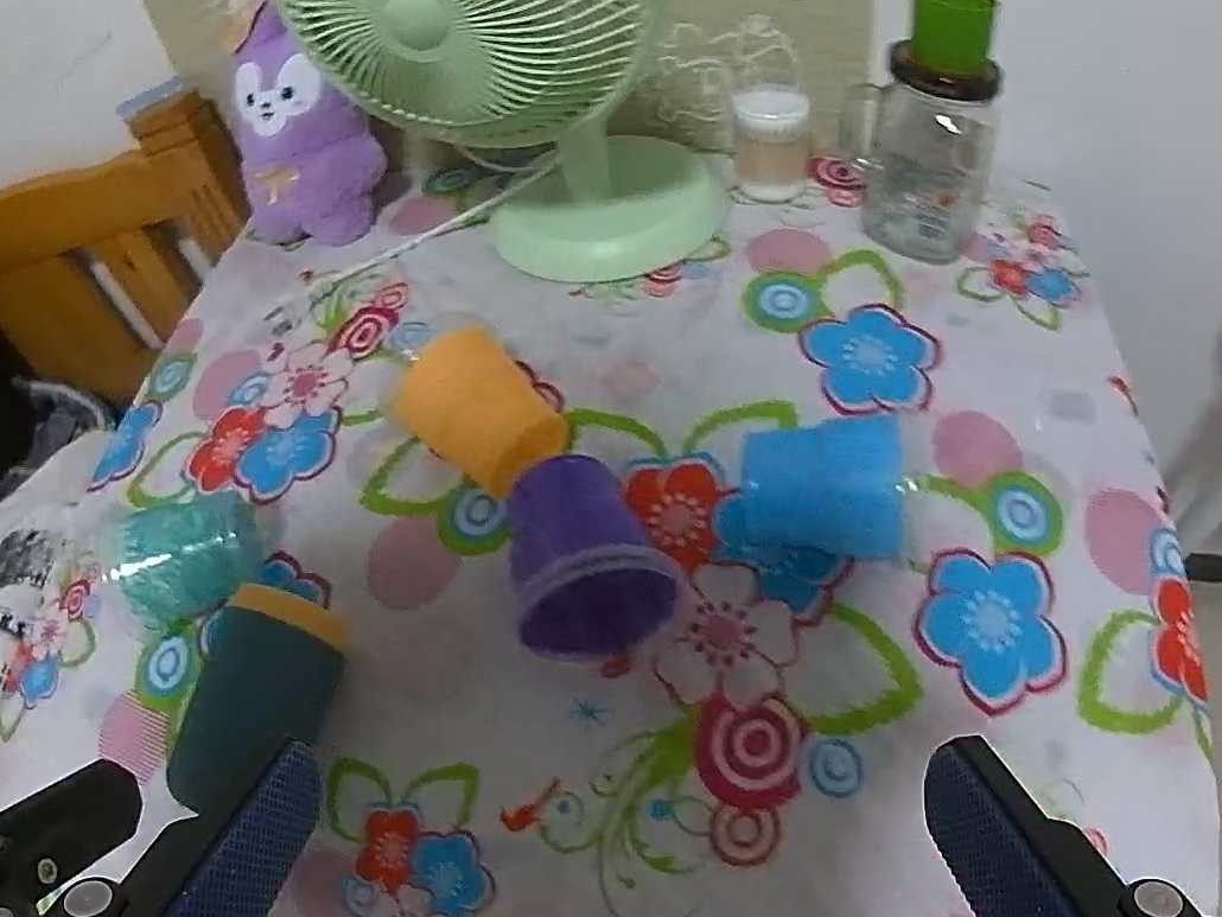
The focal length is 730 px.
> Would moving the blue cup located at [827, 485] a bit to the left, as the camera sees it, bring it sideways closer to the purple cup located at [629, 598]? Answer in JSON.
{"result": "yes"}
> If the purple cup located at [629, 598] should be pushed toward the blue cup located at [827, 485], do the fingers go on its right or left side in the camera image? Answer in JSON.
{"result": "left"}
